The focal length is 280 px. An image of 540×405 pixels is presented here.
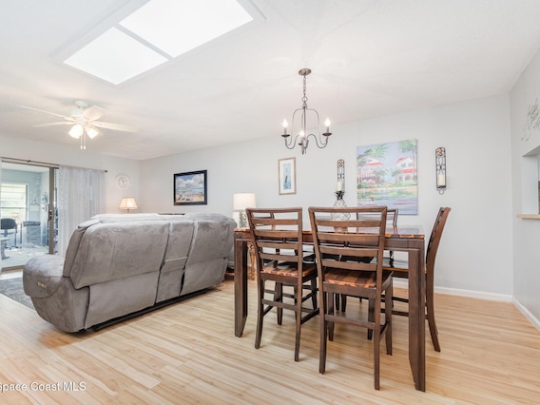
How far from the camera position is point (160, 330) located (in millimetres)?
2365

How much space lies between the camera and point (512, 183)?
10.3ft

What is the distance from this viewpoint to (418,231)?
7.94 feet

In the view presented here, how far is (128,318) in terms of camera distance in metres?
2.60

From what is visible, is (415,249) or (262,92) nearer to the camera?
(415,249)

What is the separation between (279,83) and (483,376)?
2.78 m

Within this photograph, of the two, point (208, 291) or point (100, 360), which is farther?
point (208, 291)

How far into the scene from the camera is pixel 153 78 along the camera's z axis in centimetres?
265

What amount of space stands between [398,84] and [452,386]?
2614mm

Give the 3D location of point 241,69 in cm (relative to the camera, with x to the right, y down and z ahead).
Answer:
(-27, -121, 254)

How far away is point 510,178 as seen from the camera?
320 cm

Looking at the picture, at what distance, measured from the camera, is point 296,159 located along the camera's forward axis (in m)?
4.60

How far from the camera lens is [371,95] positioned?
3206 mm

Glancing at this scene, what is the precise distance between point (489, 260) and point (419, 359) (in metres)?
2.36

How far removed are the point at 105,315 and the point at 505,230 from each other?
4161mm

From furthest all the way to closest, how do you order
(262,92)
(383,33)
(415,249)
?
(262,92)
(383,33)
(415,249)

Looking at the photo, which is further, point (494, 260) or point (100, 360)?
point (494, 260)

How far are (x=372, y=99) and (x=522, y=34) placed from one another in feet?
4.48

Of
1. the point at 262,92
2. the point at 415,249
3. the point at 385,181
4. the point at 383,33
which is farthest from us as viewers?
the point at 385,181

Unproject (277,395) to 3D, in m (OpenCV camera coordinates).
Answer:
(0.04, 1.07, 1.56)

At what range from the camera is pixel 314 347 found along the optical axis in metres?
2.10

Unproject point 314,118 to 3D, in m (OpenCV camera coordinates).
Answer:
(0.62, -1.19, 4.01)

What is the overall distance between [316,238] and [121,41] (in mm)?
2075
